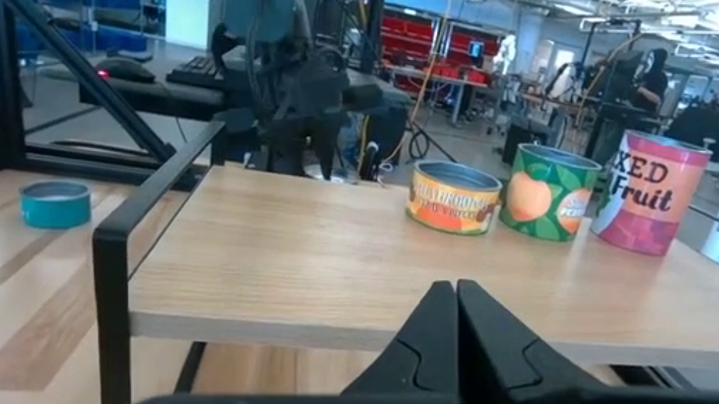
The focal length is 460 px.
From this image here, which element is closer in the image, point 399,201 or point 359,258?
point 359,258

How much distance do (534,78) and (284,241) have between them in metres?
4.183

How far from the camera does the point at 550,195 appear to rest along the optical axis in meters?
0.342

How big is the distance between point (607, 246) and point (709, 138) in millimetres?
4204

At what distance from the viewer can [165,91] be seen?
1115 mm

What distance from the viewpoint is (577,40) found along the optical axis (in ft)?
12.689

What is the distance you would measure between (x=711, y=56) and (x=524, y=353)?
4.844m

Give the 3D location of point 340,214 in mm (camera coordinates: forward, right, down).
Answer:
(329, -12, 9)

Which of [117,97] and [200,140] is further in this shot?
[117,97]

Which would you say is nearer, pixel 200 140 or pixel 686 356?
pixel 686 356

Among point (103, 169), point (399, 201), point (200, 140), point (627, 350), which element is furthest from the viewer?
point (103, 169)

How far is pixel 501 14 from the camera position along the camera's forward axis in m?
3.936

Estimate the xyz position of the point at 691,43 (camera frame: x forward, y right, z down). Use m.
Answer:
(3.705, 2.821, -1.355)

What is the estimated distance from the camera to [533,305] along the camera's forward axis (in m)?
0.247

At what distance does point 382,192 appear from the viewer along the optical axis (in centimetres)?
39.0

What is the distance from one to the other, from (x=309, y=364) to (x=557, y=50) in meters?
4.185

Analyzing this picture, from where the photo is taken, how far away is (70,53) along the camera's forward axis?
0.711 m

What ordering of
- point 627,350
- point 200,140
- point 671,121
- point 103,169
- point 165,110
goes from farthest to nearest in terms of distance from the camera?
point 671,121, point 165,110, point 103,169, point 200,140, point 627,350

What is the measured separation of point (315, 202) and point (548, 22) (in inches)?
165.95

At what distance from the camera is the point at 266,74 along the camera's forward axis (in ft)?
1.558

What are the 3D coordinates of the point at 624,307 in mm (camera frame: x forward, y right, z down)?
(259, 160, 64)

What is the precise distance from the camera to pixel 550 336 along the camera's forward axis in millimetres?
220

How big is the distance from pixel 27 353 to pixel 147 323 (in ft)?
0.760
